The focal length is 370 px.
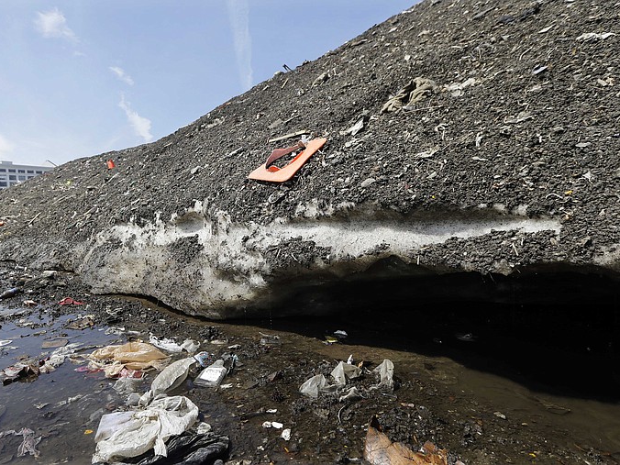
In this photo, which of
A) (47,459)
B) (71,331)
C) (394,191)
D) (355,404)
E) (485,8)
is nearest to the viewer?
(47,459)

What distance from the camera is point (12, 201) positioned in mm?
10213

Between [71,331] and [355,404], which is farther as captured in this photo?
[71,331]

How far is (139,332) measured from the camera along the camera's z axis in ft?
12.1

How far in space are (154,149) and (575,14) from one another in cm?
731

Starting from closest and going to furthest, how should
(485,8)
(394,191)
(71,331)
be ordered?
(394,191)
(71,331)
(485,8)

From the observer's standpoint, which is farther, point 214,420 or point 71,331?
point 71,331

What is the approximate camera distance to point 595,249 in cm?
229

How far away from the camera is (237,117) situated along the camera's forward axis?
7.09 m

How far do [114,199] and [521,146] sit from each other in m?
5.80

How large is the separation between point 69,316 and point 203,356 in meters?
2.20

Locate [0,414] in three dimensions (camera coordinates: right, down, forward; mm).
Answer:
(-1993, 1169, 2270)

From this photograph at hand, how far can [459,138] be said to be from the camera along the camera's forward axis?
3.27m

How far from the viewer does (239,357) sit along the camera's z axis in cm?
315

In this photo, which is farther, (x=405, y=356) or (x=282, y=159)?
(x=282, y=159)

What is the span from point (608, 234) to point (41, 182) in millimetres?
14079

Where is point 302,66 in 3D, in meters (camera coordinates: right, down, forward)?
(-0.18, -3.57, 7.96)

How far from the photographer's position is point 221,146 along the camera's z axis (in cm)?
573

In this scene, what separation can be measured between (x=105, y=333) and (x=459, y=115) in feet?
13.4

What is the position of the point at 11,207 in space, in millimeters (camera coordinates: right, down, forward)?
(-7965, -662, 9423)

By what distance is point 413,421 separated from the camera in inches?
90.6

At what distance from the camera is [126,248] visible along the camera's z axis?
192 inches

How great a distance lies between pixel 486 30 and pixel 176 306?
16.5 feet
